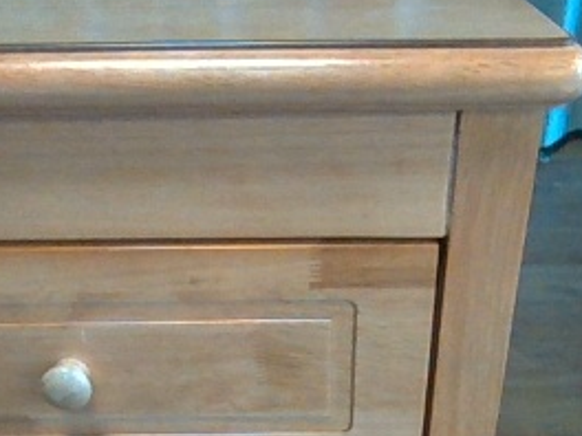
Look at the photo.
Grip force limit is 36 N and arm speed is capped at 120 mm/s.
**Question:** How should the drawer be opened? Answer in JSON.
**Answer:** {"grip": "the round knob", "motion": "pull straight out, gently"}

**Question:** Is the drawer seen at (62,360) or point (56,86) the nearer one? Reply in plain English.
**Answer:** Point (56,86) is closest.

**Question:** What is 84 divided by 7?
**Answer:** 84 divided by 7 is 12.

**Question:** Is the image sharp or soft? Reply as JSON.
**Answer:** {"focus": "soft"}

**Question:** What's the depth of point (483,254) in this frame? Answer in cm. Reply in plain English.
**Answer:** Its depth is about 41.8cm.

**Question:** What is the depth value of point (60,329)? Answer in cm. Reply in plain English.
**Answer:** Maybe 43.0cm.

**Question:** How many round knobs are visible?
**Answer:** Just one

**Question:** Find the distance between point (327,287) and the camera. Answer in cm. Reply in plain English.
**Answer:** About 42.4cm from the camera.

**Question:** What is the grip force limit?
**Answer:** The grip force limit is 36 N.

